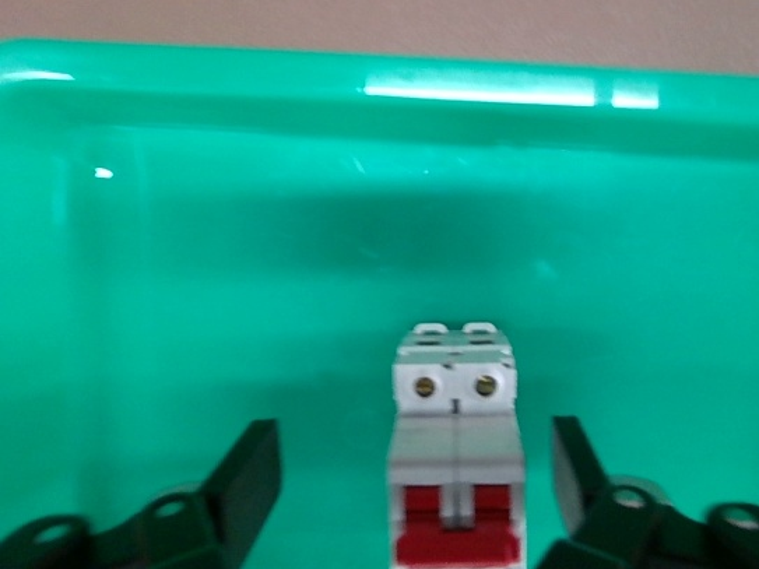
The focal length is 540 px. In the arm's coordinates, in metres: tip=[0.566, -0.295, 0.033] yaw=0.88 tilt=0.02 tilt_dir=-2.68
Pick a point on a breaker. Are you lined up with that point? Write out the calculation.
Breaker: pixel (454, 455)
Where the gripper would land: (415, 433)
Offset right in the picture ≈ 0.012 m
Offset up in the picture ≈ 0.003 m
Picture right, in the arm's axes = (cos(yaw), sin(yaw)) = (cos(0.88), sin(0.88)) = (0.637, 0.771)
Picture up, in the arm's axes = (-sin(yaw), cos(yaw)) = (-0.771, 0.637)
Move = offset right * picture right + offset up * picture up = 0.012 * (0.637, 0.771) + 0.003 * (-0.771, 0.637) = (0.005, 0.011) m
New position = tip + move = (0.566, -0.295) + (0.005, 0.011) = (0.571, -0.284) m
Distance to move = sqrt(0.005^2 + 0.011^2) = 0.012 m
Lined up (within 0.02 m)? 0.012 < 0.02, so yes
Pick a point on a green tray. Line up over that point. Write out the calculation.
Green tray: pixel (231, 224)
Where the gripper would land: (415, 433)
Offset right in the picture ≈ -0.070 m
Offset up in the picture ≈ 0.061 m
Picture right, in the arm's axes = (cos(yaw), sin(yaw)) = (cos(0.88), sin(0.88)) = (0.637, 0.771)
Picture up, in the arm's axes = (-sin(yaw), cos(yaw)) = (-0.771, 0.637)
Move = offset right * picture right + offset up * picture up = -0.070 * (0.637, 0.771) + 0.061 * (-0.771, 0.637) = (-0.092, -0.015) m
New position = tip + move = (0.566, -0.295) + (-0.092, -0.015) = (0.474, -0.310) m
Distance to move = sqrt((-0.092)^2 + (-0.015)^2) = 0.093 m
Lined up already (within 0.02 m)? 0.093 >= 0.02, so no
